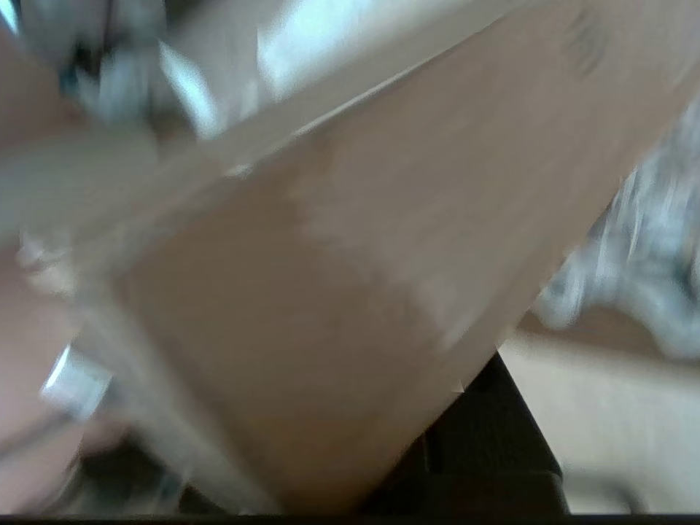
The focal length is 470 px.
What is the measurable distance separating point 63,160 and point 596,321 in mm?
1042

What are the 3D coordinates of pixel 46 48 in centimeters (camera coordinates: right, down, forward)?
(-49.5, -34.9, 77.9)

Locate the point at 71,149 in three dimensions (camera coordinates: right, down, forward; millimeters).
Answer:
(-587, -238, 1007)

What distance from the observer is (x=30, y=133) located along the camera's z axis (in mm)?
1273

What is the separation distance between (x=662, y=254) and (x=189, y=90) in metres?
0.983

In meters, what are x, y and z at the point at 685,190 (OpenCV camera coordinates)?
(0.194, -0.041, 0.263)

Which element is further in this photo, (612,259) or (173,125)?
(173,125)

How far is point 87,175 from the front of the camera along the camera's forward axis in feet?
3.305

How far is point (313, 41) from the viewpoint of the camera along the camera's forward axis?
0.637 m

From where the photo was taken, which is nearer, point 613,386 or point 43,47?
point 613,386

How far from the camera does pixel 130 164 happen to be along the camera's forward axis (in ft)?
3.458

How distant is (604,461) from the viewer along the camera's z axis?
2.071 feet

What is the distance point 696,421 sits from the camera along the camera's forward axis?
48.8cm

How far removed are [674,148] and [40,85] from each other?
5.010 feet

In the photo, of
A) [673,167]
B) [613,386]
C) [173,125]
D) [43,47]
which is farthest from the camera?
[173,125]

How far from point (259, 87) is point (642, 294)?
26.97 inches

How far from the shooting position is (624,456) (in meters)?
0.599

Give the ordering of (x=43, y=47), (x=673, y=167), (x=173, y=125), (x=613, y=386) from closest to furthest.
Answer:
1. (x=673, y=167)
2. (x=613, y=386)
3. (x=43, y=47)
4. (x=173, y=125)

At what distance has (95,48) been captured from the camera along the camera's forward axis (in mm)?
711

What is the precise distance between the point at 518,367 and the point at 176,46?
884 mm

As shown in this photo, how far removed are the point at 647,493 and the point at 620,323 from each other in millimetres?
419

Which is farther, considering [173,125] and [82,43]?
[173,125]

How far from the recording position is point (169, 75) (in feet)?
3.474
